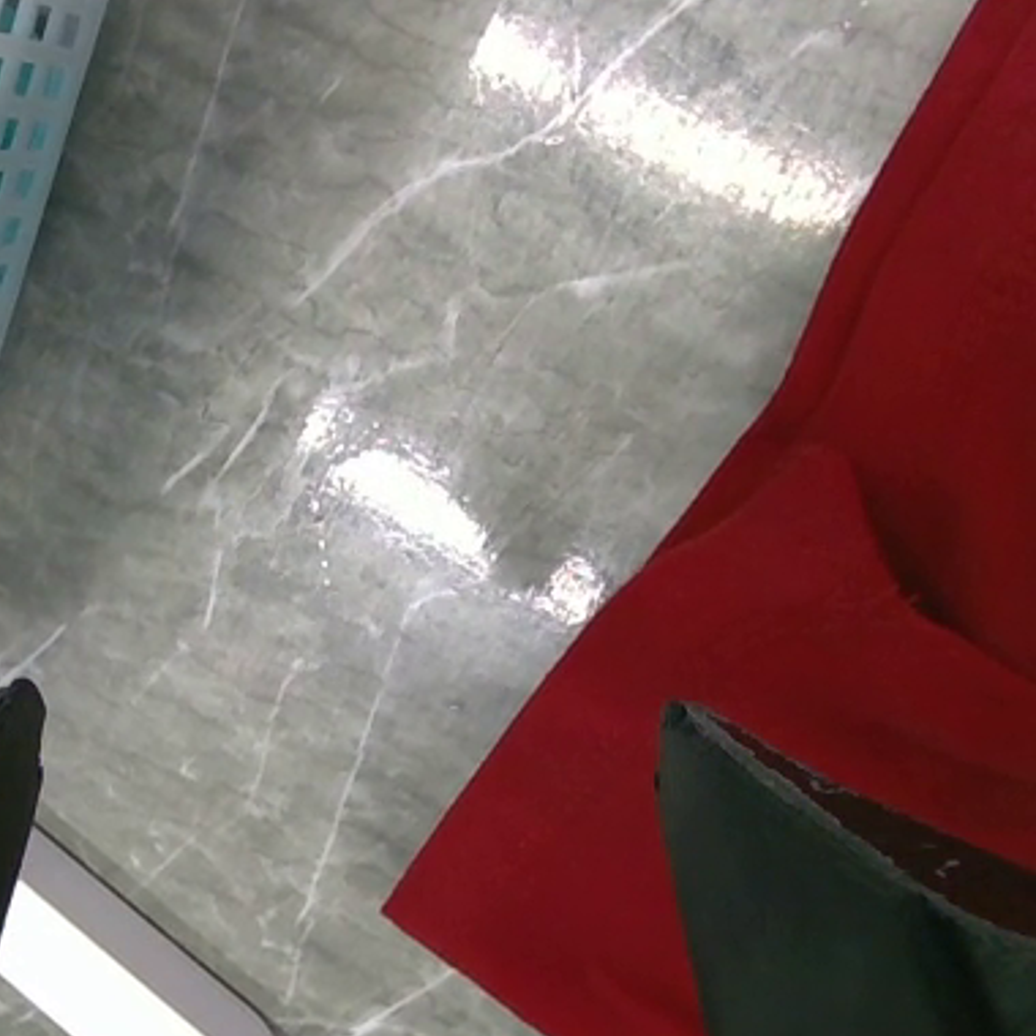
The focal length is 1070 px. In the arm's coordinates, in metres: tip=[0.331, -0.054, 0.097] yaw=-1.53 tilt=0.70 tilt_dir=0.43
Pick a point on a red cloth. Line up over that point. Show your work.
Red cloth: pixel (966, 579)
Going straight down, the gripper lands at: (492, 584)
Gap right in the picture ≈ 0.090 m
Gap up in the picture ≈ 0.010 m
Picture right, in the arm's axes = (cos(yaw), sin(yaw)) = (cos(-1.53), sin(-1.53)) = (0.041, -0.999)
Picture up, in the arm's axes = (-sin(yaw), cos(yaw)) = (0.999, 0.041)
Move = gap right * picture right + gap up * picture up = 0.090 * (0.041, -0.999) + 0.010 * (0.999, 0.041) = (0.014, -0.089) m
Goal = tip + move = (0.331, -0.054) + (0.014, -0.089) = (0.345, -0.143) m
Length of the move = sqrt(0.014^2 + (-0.089)^2) = 0.090 m
Lined up before moving (within 0.02 m)? 0.090 >= 0.02, so no
